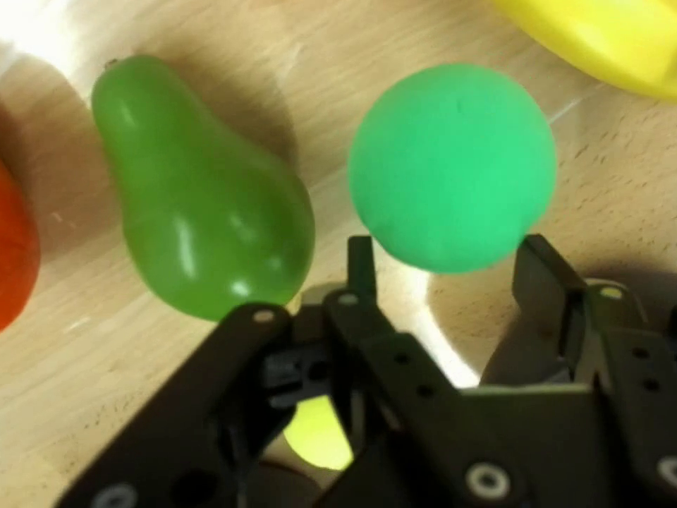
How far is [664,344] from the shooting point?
91 millimetres

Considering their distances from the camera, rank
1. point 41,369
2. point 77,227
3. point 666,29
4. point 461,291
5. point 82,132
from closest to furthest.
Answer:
point 666,29
point 82,132
point 77,227
point 461,291
point 41,369

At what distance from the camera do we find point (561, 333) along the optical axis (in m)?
0.128

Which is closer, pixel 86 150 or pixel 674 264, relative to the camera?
pixel 86 150

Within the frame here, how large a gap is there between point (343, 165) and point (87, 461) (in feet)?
0.851

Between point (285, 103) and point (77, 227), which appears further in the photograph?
point (77, 227)

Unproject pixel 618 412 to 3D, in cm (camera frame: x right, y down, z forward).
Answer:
(4.3, 2.4, 7.6)

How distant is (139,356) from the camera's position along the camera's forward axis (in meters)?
0.279

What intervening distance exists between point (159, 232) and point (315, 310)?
7.3 centimetres

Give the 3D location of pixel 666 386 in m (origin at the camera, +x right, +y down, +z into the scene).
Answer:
(0.053, 0.021, 0.080)

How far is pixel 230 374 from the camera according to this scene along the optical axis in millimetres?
97

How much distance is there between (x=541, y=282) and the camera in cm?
13.6

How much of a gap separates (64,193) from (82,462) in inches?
7.82

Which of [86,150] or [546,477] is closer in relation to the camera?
[546,477]

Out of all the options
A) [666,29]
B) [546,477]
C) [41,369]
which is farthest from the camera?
[41,369]

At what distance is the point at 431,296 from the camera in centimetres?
25.7

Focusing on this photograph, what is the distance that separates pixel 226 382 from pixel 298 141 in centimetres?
13.1

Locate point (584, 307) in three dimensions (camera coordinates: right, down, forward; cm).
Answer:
(5.7, 1.2, 11.5)

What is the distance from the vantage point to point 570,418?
0.275ft

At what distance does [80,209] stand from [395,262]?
13.8cm

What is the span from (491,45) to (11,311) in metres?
0.200

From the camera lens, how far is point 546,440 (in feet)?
0.260

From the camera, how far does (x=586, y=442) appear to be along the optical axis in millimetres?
79
